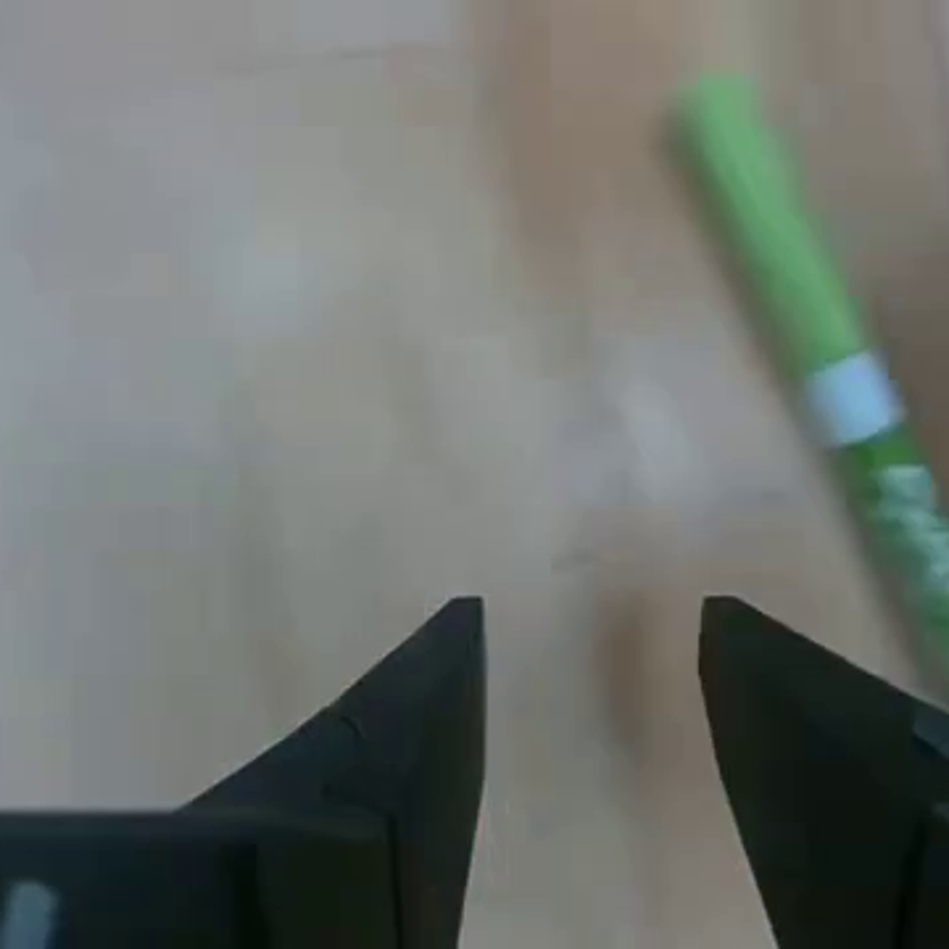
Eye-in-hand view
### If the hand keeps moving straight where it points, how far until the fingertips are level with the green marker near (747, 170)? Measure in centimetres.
I'd say 4.3 cm.

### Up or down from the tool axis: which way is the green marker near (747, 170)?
It's up.

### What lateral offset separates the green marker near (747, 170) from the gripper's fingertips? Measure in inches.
Something like 1.0 in right.

